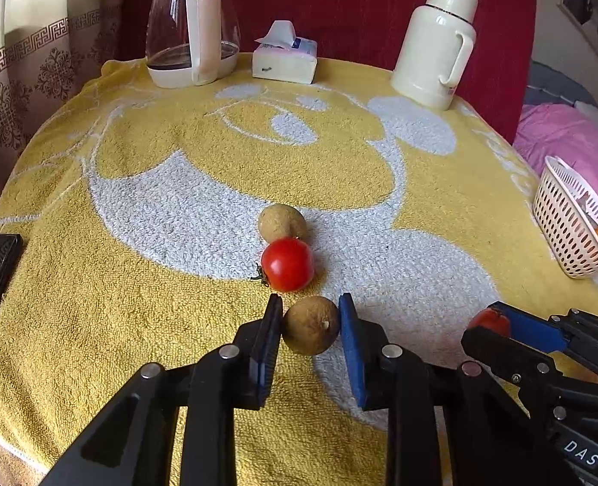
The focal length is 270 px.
Prompt: What depth does the camera see the kiwi seen at x=311, y=325 at?
Response: The camera sees the kiwi seen at x=311, y=325 at a depth of 11.2cm.

Prompt: which is nearer, the spot at x=253, y=255 or the spot at x=488, y=104
Response: The nearer to the camera, of the spot at x=253, y=255 and the spot at x=488, y=104, is the spot at x=253, y=255.

Prompt: From the viewpoint of this shot, is the spot at x=171, y=221 under 40cm away?
Response: yes

Prompt: Give me the depth of the spot at x=467, y=107.
Response: The distance between the lens and the spot at x=467, y=107 is 42.1cm.

Prompt: How far does the spot at x=315, y=142 lie from the point of view of this shot?
Response: Looking through the camera, the spot at x=315, y=142 is about 24.1cm away.

Prompt: What's the camera's distance to the spot at x=285, y=35?
Response: The depth at the spot at x=285, y=35 is 33.4cm.

Prompt: How far from the kiwi seen at x=311, y=325 is the spot at x=171, y=221?
Response: As the crow flies, the spot at x=171, y=221 to the kiwi seen at x=311, y=325 is 11.9cm.

Prompt: Camera distance of the spot at x=216, y=195?
Response: In camera coordinates, the spot at x=216, y=195 has a depth of 18.5cm.

